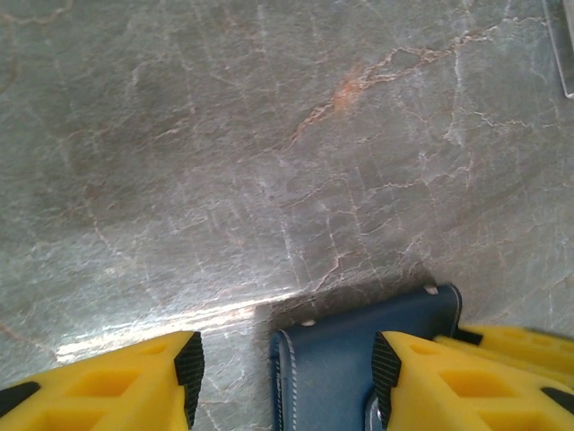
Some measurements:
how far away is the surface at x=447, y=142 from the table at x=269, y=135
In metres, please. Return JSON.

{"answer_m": 0.095}

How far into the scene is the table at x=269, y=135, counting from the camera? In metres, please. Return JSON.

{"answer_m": 0.136}

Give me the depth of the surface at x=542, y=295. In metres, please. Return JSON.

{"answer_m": 0.249}

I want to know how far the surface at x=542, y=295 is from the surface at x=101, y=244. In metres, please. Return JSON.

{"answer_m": 0.282}

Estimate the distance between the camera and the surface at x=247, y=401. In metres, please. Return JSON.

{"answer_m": 0.165}

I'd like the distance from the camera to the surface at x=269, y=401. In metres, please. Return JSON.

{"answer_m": 0.171}

